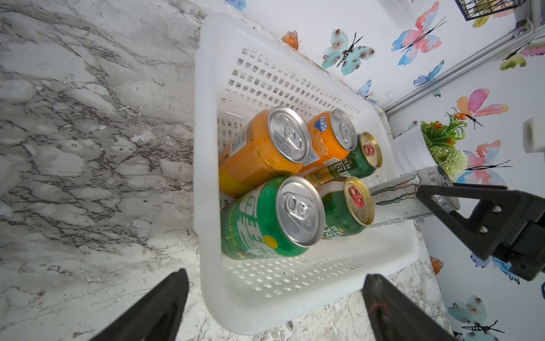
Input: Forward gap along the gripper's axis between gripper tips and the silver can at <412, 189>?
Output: approx. 131 mm
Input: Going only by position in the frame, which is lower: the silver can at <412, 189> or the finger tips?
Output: the finger tips
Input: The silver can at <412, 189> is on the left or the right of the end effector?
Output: right
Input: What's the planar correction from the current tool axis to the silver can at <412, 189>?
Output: right: 162 mm; down: 29 mm
